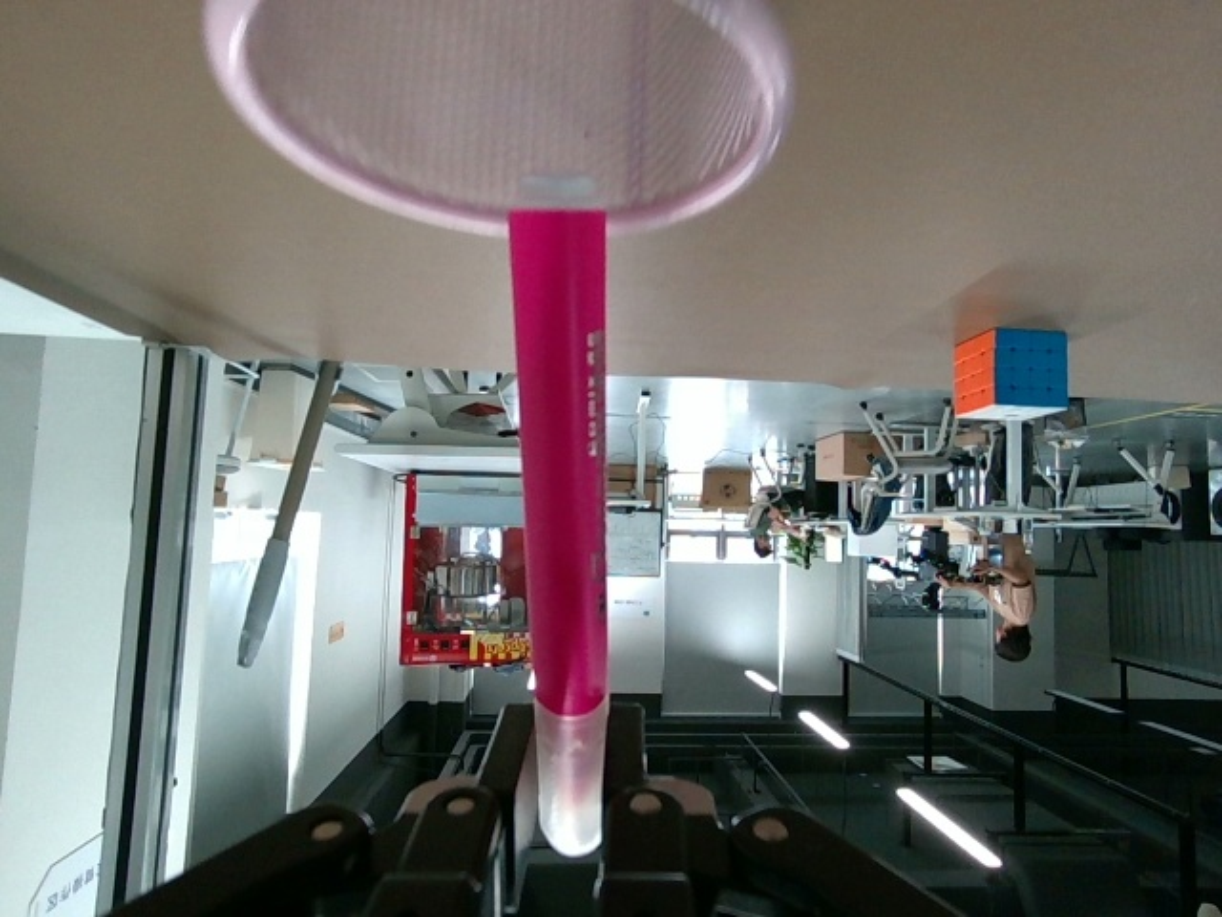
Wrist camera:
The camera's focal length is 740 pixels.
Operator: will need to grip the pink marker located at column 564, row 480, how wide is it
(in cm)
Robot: 1.3 centimetres
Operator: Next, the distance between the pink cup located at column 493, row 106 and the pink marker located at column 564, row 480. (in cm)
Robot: 6.4 centimetres
